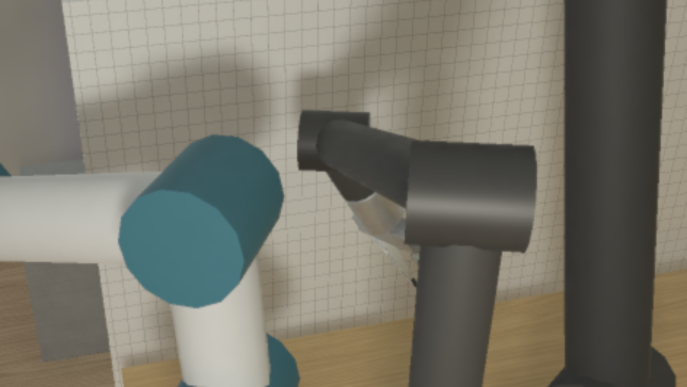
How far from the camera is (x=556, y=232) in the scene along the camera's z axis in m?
1.307

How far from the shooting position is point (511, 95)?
3.832 feet

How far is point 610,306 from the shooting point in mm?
805

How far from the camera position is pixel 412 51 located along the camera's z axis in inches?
42.68

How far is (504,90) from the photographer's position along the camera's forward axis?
3.808ft

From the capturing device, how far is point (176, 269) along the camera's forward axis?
623mm

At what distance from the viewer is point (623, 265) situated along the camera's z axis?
78.9 cm

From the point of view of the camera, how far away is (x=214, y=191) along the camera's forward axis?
0.607m

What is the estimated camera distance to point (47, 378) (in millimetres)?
2414
